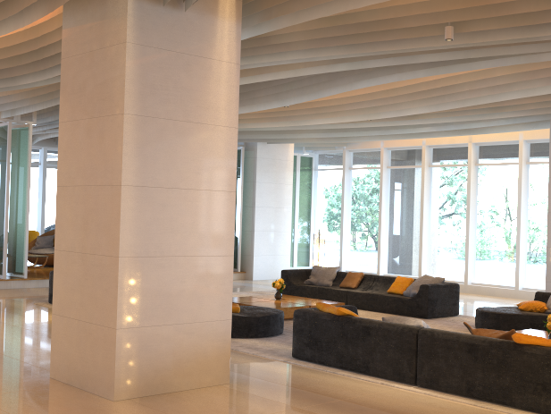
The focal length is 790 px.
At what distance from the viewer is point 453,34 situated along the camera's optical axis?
26.1 feet

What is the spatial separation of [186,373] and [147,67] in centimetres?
282

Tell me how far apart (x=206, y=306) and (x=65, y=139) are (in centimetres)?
213

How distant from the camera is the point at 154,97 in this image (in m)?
7.21

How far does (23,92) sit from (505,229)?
10518mm

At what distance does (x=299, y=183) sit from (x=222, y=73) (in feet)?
46.7

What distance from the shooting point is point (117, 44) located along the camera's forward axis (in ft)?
23.4

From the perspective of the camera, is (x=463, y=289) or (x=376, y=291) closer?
(x=376, y=291)

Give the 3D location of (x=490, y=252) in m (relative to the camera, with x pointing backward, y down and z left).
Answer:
(-17.91, 1.05, -4.95)

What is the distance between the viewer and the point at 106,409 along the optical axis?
22.0ft

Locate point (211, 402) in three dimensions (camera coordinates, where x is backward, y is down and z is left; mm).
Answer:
(-6994, 1713, 559)

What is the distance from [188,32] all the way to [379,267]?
13.6 m

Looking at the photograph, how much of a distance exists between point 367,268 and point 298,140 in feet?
13.0

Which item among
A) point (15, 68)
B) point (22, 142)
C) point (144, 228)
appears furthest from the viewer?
point (22, 142)

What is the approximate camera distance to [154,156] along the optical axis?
7.22 meters

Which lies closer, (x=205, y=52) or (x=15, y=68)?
(x=205, y=52)

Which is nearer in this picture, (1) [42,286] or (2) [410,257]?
(1) [42,286]

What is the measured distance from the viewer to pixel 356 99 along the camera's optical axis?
14216mm

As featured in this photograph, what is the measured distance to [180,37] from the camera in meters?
7.38

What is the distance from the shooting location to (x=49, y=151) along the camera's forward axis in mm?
24894

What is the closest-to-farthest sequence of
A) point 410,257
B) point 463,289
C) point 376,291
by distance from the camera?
1. point 376,291
2. point 463,289
3. point 410,257

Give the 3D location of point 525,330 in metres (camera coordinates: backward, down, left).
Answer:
(-10.38, 1.65, -3.34)

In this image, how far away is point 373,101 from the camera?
14.1m
